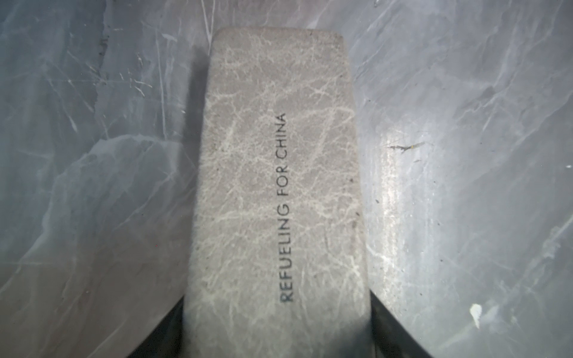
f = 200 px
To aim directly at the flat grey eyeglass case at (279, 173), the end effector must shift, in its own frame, up.
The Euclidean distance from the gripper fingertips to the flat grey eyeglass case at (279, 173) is 53 mm.
